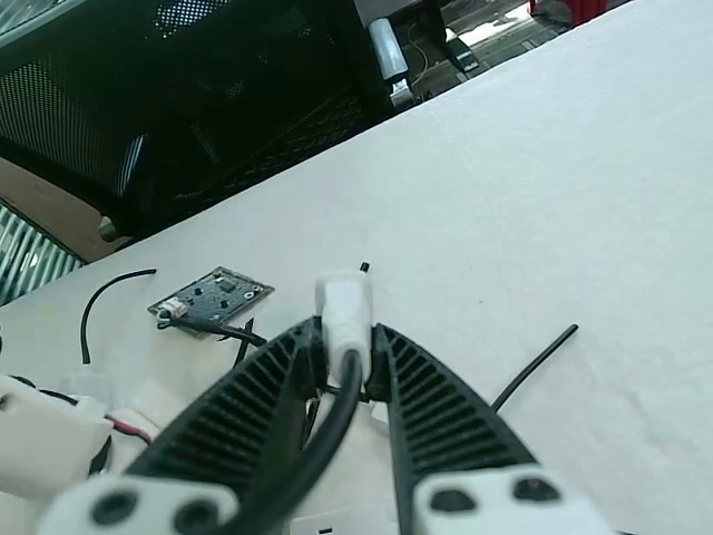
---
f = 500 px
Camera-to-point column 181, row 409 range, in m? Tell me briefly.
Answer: Roughly 0.332 m from the viewpoint.
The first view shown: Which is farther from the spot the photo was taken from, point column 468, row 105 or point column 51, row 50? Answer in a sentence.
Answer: The farther one is point column 51, row 50.
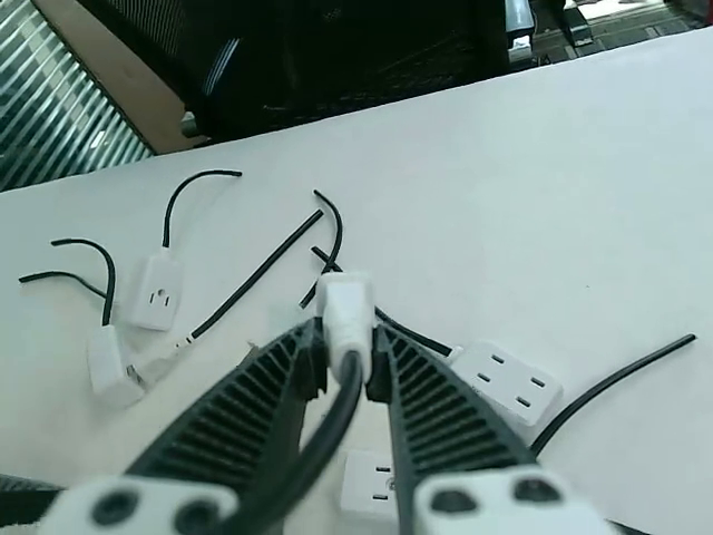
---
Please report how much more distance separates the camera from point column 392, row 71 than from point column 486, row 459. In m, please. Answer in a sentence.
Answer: Point column 392, row 71 is farther by 0.571 m.
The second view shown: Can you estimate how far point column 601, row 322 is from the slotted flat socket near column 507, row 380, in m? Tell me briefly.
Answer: Estimated: 0.066 m.
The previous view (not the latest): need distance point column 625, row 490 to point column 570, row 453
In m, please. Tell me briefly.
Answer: roughly 0.026 m
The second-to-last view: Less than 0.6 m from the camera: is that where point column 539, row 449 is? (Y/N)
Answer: Y
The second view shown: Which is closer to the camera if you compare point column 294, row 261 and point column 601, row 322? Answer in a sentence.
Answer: The closer one is point column 601, row 322.
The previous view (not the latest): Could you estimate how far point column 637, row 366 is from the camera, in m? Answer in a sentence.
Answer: The depth is 0.245 m.
